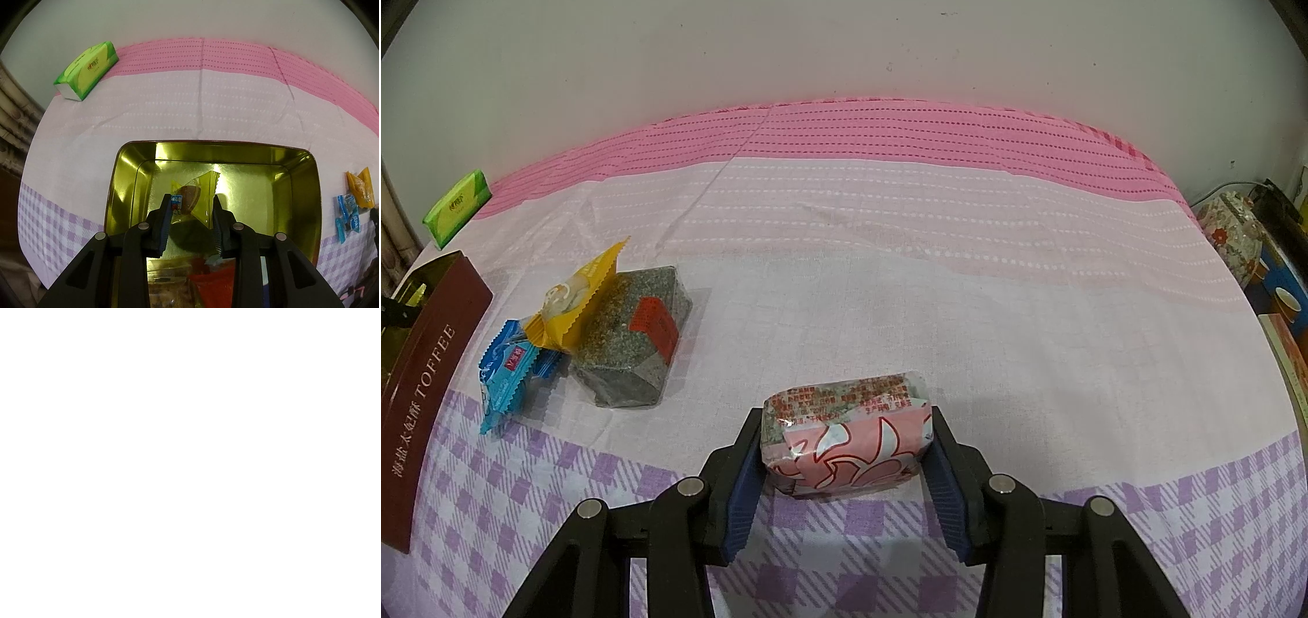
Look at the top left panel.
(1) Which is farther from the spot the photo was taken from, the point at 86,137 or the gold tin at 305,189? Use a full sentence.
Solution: Between the point at 86,137 and the gold tin at 305,189, the more distant from the lens is the point at 86,137.
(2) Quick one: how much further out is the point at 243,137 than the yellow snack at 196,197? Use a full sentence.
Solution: The depth of the point at 243,137 minus the depth of the yellow snack at 196,197 comes out to 1.9 inches.
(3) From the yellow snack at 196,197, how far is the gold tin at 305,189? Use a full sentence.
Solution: The estimated distance from the gold tin at 305,189 to the yellow snack at 196,197 is 4.2 inches.
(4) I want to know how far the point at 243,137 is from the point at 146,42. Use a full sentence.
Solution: Measured in 3D, the distance from the point at 243,137 to the point at 146,42 is 13.1 inches.
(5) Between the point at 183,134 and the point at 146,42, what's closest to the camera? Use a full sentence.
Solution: Measured from the camera, the closer of the point at 183,134 and the point at 146,42 is the point at 183,134.
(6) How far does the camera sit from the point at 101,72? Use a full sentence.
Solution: The camera's distance to the point at 101,72 comes out to 8.7 inches.
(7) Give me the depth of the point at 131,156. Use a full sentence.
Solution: The point at 131,156 lies at roughly 4.9 inches from the camera.
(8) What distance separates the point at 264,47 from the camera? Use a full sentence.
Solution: The point at 264,47 is at a depth of 8.9 inches.
